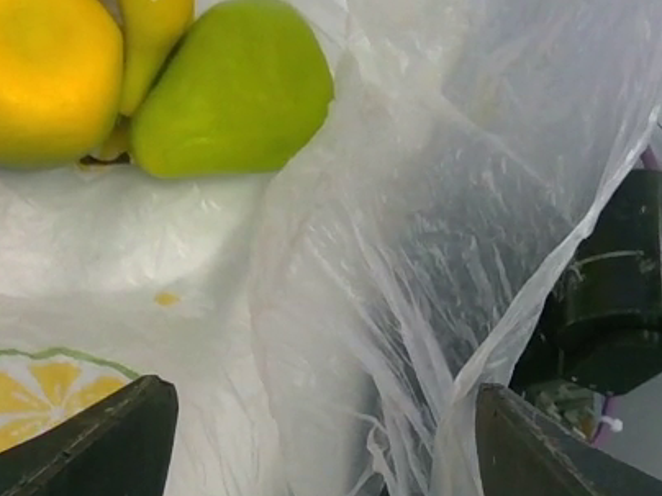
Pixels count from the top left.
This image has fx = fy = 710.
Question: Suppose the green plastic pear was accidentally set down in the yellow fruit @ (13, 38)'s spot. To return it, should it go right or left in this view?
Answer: Right.

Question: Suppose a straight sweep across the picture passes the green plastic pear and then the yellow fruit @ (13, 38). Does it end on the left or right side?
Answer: Left.

